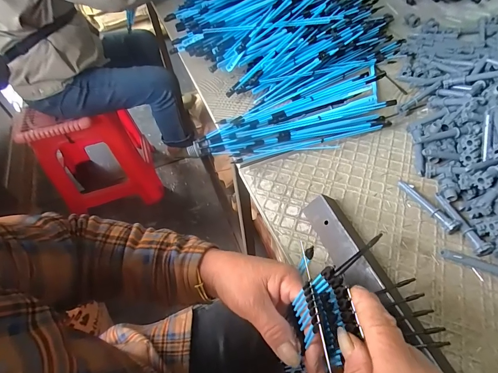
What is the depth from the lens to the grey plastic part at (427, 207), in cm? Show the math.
Edge pixels: (398, 183), (458, 231)
Actual size across the line of sight: about 10.2 cm
Size in pixels = sqrt((458 - 398)^2 + (231 - 183)^2) = 77 px
Focal length: about 310 px
Distance from the camera = focal length * actual size / size in pixels = 310 * 10.2 / 77 = 41.1 cm
